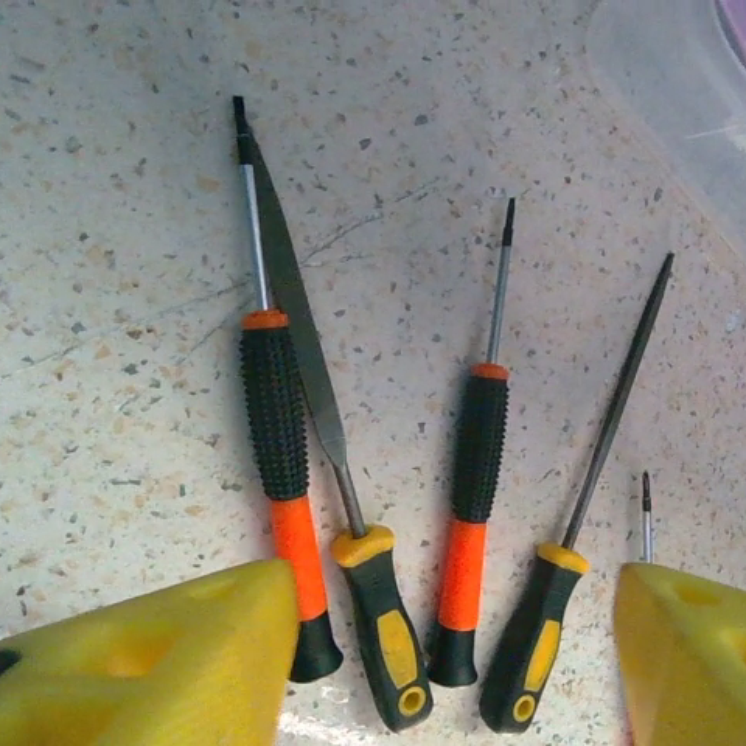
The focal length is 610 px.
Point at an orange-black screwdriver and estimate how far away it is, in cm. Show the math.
Pixel: (485, 395)
Opposite edges: (451, 686), (505, 220)
Size in the image = sqrt((505 - 451)^2 + (686 - 220)^2) = 469 px
Actual size ≈ 14.0 cm
Depth = focal length * actual size / size in the image = 610 * 14.0 / 469 = 18.2 cm
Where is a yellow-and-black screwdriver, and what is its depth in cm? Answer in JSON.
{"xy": [524, 659], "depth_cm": 18.8}
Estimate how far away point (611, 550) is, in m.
0.22
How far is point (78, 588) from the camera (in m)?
0.14
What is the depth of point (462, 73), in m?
0.17
